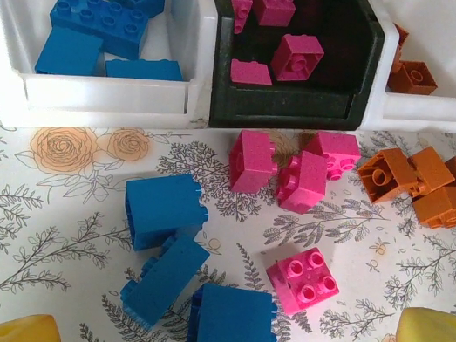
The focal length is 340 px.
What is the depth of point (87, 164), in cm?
22.0
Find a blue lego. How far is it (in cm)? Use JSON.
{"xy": [146, 299], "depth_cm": 16.6}
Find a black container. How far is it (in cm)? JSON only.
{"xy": [329, 99], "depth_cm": 24.4}
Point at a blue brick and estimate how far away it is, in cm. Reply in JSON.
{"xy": [230, 319], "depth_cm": 17.2}
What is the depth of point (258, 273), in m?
0.22
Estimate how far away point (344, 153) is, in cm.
24.1
